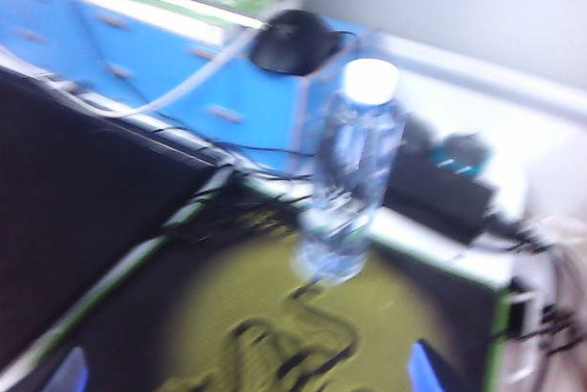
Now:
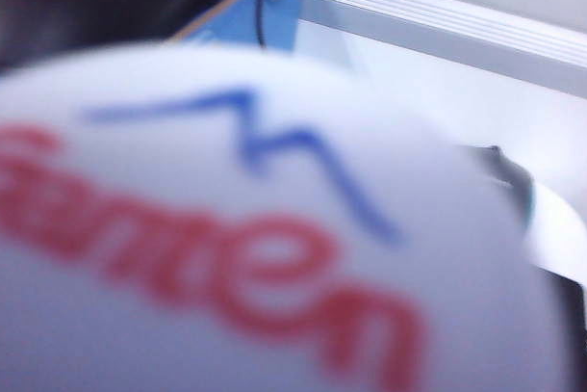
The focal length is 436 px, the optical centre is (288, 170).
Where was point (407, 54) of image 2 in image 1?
[429, 80]
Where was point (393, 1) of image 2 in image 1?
[421, 52]
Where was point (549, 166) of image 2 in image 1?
[509, 145]
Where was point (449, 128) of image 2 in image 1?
[452, 123]
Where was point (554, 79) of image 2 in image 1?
[509, 96]
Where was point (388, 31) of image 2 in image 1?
[419, 68]
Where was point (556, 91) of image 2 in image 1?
[510, 102]
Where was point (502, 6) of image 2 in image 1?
[480, 56]
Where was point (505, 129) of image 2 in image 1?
[484, 124]
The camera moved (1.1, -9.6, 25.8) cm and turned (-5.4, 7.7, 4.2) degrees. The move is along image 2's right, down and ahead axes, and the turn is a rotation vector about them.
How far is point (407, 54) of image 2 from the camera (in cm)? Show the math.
In image 1: (429, 80)
Lens distortion: small
Without the rotation = (429, 80) rotated by (5.4, -7.7, -4.2) degrees = (361, 32)
Parallax in x = 361 - 407 = -46 px
Pixels from centre = 361 - 288 = 73 px
Depth = (focal length · move right - pixels from centre · move ahead) / parallax = (436 · 1.1 - 73 · 25.8) / (-46) = (479.6 - 1883.4) / (-46) = -1403.8 / (-46) = 30.5 cm
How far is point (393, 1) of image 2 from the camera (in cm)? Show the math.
In image 1: (421, 52)
Lens distortion: small
Without the rotation = (421, 52) rotated by (5.4, -7.7, -4.2) degrees = (352, 4)
Parallax in x = 352 - 393 = -41 px
Pixels from centre = 352 - 288 = 64 px
Depth = (focal length · move right - pixels from centre · move ahead) / parallax = (436 · 1.1 - 64 · 25.8) / (-41) = (479.6 - 1651.2) / (-41) = -1171.6 / (-41) = 28.6 cm
